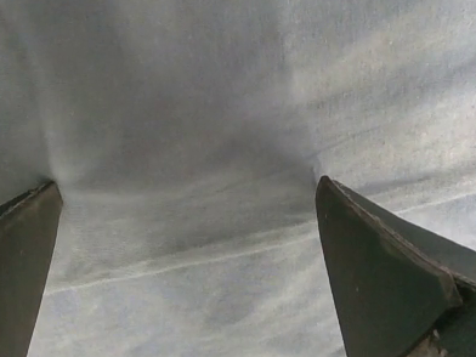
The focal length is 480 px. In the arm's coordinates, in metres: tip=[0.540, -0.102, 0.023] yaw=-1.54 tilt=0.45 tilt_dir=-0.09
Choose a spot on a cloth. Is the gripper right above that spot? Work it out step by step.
Cloth: at (179, 29)
Where the gripper would land: (183, 181)
Gap right in the image ≈ 0.000 m
Gap up in the image ≈ 0.050 m
Image right, in the arm's axes = (cos(yaw), sin(yaw)) = (cos(-1.54), sin(-1.54)) = (0.031, -1.000)
Image up, in the arm's axes = (-sin(yaw), cos(yaw)) = (1.000, 0.031)
Move = gap right * image right + gap up * image up = 0.000 * (0.031, -1.000) + 0.050 * (1.000, 0.031) = (0.050, 0.002) m
New position = tip + move = (0.540, -0.102) + (0.050, 0.002) = (0.590, -0.100) m
Length of the move = sqrt(0.050^2 + 0.002^2) = 0.050 m
Lined up (within 0.02 m)? 0.050 >= 0.02, so no
